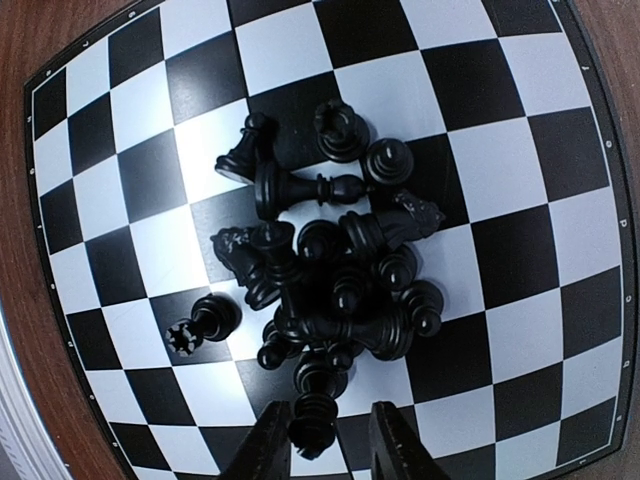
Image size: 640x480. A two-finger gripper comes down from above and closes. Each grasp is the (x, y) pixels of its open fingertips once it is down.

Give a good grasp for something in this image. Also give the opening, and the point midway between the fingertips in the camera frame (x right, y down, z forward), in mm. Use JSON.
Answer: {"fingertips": [[180, 279], [237, 359]], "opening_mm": 36, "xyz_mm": [-43, 30, 117]}

